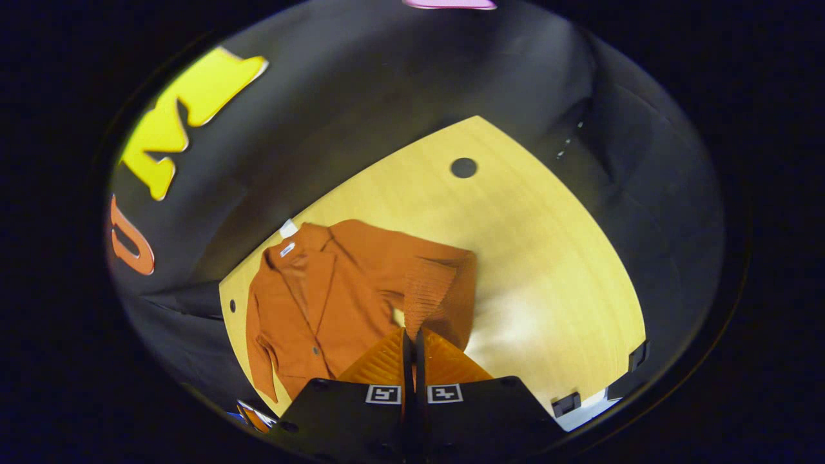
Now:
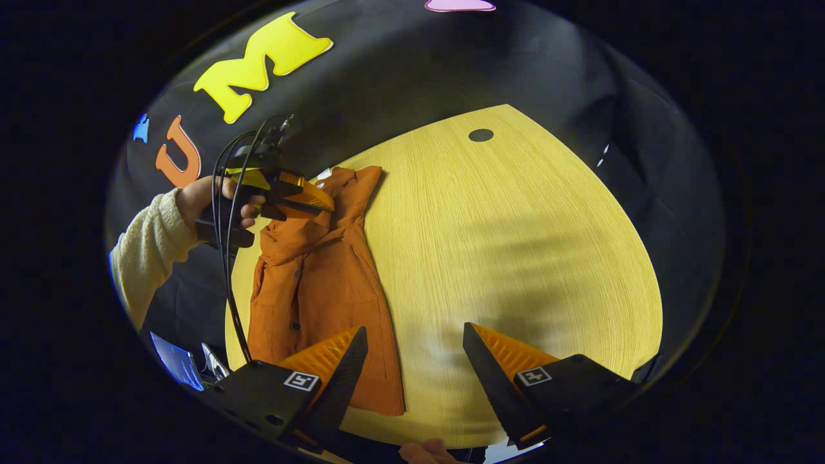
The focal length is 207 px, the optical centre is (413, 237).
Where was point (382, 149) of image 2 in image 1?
[349, 191]
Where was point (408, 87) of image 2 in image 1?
[370, 116]
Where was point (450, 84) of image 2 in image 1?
[420, 104]
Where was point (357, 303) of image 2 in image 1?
hidden
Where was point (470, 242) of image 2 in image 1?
[493, 306]
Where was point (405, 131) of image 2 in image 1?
[368, 164]
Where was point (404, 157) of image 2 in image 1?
[382, 205]
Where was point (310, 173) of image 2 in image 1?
[269, 230]
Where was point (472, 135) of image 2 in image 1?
[453, 169]
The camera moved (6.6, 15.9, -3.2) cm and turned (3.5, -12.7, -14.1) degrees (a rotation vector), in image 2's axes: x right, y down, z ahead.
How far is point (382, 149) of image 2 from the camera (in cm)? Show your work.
Match in image 1: (349, 191)
Lens distortion: too large to triangulate
Estimated depth: about 51.1 cm
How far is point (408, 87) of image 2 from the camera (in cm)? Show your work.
Match in image 1: (370, 116)
Lens distortion: too large to triangulate
Estimated depth: about 36.1 cm
